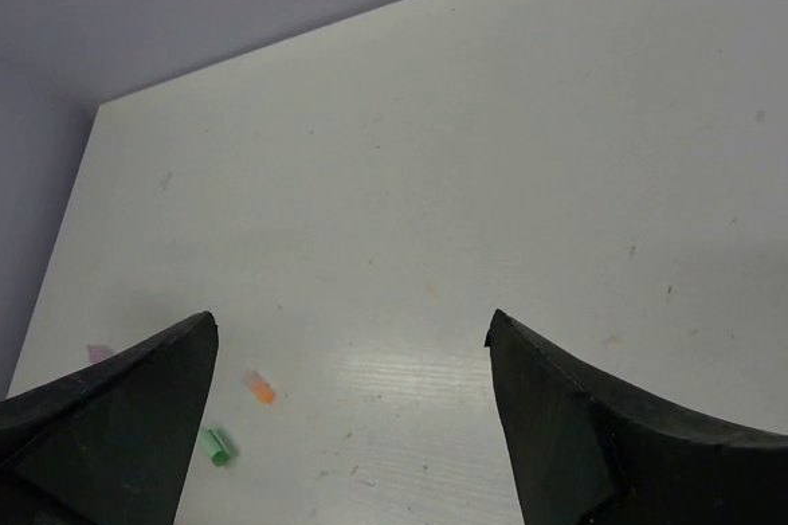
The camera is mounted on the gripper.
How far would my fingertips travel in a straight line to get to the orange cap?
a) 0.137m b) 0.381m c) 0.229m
b) 0.381m
